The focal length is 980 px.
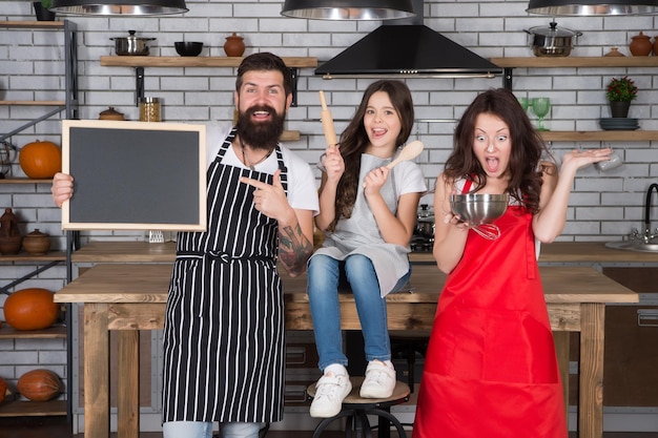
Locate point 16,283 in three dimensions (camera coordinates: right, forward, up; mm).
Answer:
(-1823, 5723, -374)

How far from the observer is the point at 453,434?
3.03 m

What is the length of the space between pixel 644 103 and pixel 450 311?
3393 millimetres

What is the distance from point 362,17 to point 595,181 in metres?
3.17

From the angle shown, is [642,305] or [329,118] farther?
[642,305]

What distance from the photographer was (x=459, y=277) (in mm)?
3049

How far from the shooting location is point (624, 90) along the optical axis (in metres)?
5.71

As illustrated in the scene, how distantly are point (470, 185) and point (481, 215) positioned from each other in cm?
28

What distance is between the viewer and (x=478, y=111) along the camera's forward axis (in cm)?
305

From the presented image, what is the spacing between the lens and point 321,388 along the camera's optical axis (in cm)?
305

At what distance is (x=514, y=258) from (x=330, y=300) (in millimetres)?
592

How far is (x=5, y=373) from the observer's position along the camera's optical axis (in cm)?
586

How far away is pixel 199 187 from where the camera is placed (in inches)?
121

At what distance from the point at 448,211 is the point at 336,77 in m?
2.64

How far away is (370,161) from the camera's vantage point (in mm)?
3381

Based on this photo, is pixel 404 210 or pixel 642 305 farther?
pixel 642 305

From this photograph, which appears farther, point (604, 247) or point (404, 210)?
point (604, 247)

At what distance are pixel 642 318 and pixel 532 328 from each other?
2.53 m

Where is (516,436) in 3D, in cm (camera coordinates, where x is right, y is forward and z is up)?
(57, 300, -66)

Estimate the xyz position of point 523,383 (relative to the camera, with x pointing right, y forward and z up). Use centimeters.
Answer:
(59, 298, -50)

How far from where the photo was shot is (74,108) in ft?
18.6
